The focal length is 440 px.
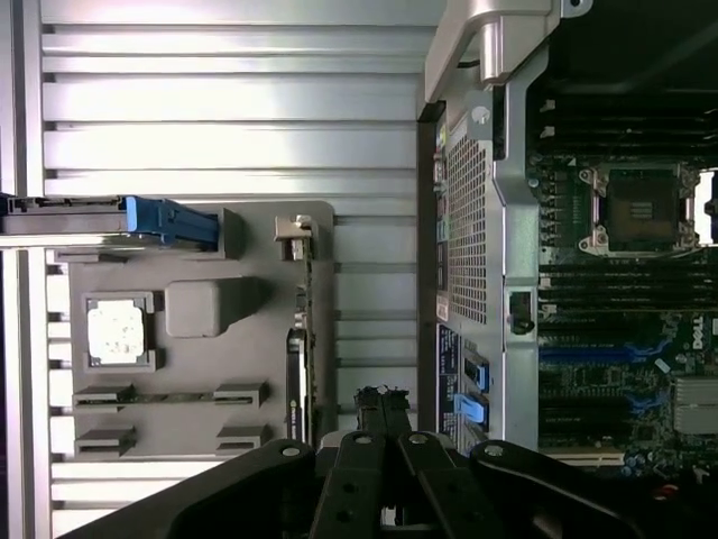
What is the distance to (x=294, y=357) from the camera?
0.955ft

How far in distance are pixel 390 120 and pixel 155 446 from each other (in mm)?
336

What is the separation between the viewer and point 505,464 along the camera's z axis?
0.097 m

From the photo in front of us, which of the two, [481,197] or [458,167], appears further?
[458,167]

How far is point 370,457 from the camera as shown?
9.9 cm

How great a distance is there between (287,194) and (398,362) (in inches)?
6.66

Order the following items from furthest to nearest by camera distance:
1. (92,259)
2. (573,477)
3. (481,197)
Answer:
(92,259)
(481,197)
(573,477)

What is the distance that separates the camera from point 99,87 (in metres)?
0.367

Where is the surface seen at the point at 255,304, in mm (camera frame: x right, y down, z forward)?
(-82, 24, 352)

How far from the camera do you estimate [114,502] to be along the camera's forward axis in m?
0.376

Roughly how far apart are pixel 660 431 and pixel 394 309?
241mm

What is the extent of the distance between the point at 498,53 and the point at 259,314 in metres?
0.259

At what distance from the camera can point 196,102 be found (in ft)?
1.206

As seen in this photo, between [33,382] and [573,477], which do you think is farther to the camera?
[33,382]

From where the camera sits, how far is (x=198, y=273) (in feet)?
1.198

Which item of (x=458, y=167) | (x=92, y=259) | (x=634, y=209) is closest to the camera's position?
(x=458, y=167)

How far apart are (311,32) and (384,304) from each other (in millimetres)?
236

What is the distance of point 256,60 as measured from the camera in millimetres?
367

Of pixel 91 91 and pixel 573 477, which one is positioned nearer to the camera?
pixel 573 477

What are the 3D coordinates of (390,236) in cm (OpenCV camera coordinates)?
(2.8, -3.3, 37.2)

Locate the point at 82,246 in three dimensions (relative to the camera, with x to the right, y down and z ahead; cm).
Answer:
(-13.8, -1.4, 22.0)

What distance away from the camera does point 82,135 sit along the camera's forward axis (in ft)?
1.206

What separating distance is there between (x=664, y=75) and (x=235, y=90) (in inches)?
13.09
